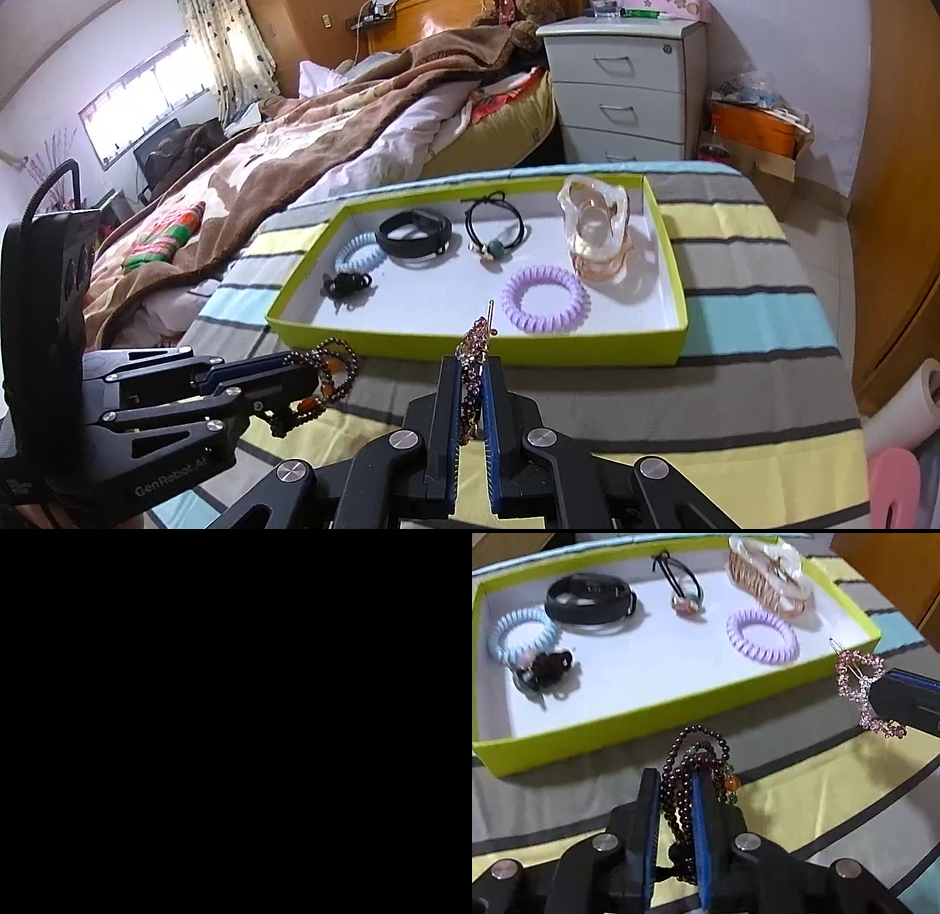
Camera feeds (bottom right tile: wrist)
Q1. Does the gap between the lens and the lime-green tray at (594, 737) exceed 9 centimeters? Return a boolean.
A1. True

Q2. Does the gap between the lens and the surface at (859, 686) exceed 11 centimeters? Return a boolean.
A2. True

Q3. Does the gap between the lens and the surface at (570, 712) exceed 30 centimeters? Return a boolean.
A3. False

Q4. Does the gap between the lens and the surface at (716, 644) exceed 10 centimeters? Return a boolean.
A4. True

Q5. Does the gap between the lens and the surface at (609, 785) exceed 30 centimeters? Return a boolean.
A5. False

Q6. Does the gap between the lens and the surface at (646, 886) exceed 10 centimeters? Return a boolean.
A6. False

